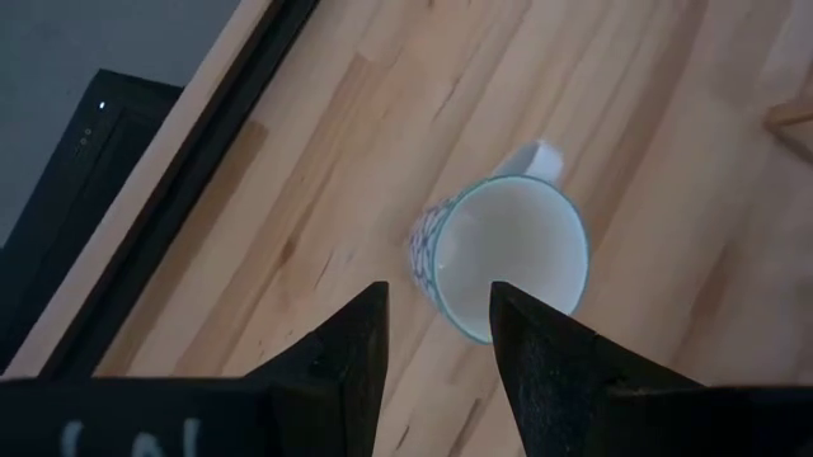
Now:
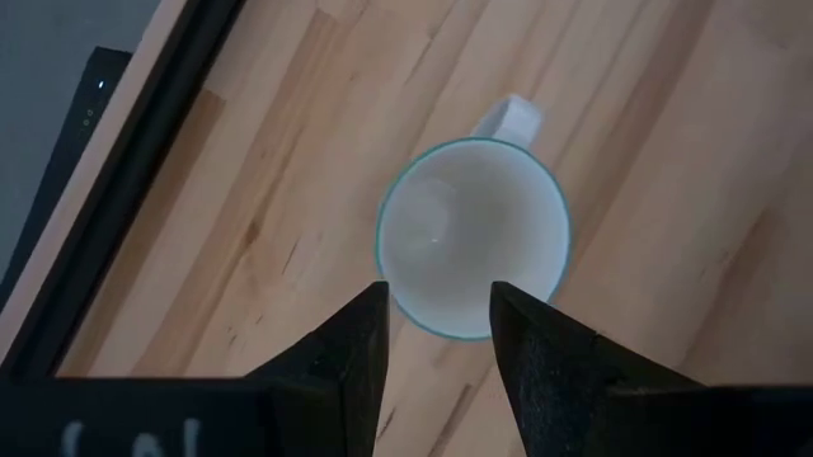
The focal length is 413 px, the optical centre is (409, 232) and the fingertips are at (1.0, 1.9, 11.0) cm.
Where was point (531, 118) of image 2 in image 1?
[557, 160]
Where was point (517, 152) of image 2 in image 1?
[547, 188]
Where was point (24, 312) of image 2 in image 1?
[72, 314]
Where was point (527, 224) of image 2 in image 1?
[553, 249]
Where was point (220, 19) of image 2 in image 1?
[272, 57]
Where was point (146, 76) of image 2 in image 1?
[206, 103]
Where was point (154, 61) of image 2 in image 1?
[214, 90]
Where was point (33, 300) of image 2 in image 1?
[81, 304]
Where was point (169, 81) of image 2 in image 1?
[223, 109]
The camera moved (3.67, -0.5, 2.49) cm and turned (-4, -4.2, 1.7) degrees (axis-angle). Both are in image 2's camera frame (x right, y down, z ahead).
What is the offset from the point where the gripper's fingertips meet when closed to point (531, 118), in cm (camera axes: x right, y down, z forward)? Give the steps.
Same point in image 1: (557, 160)
Lens distortion: small
Corrected for the turn = (557, 160) rotated by (4, 4.2, -1.7) degrees = (592, 122)
Parallax in x = 592 - 531 = 61 px
Pixels from centre = 592 - 409 = 183 px
Depth = (focal length * move right - pixels from centre * move ahead) / parallax = (413 * 3.67 - 183 * 2.49) / 61 = (1515.71 - 455.67) / 61 = 1060.04 / 61 = 17.4 cm
Right of the camera = (x - centre x) * depth / focal length = (531 - 409) * 17.4 / 413 = 5.1 cm
Down from the camera = (y - centre y) * depth / focal length = (118 - 232) * 17.4 / 413 = -4.8 cm
From the fingertips = (right, down, depth) - fingertips = (5.1, -4.8, 17.4) - (1.0, 1.9, 11.0) = (4.1, -6.7, 6.4) cm
Between the fingers? no
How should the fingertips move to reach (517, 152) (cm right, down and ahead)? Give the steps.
Same point in image 1: (547, 188)
Lens distortion: small
Corrected for the turn = (547, 188) rotated by (4, 4.2, -1.7) degrees = (581, 152)
Parallax in x = 581 - 517 = 64 px
Pixels from centre = 581 - 409 = 172 px
Depth = (focal length * move right - pixels from centre * move ahead) / parallax = (413 * 3.67 - 172 * 2.49) / 64 = (1515.71 - 428.28) / 64 = 1087.43 / 64 = 17.0 cm
Right of the camera = (x - centre x) * depth / focal length = (517 - 409) * 17.0 / 413 = 4.4 cm
Down from the camera = (y - centre y) * depth / focal length = (152 - 232) * 17.0 / 413 = -3.3 cm
From the fingertips = (right, down, depth) - fingertips = (4.4, -3.3, 17.0) - (1.0, 1.9, 11.0) = (3.4, -5.2, 6.0) cm
Between the fingers? no
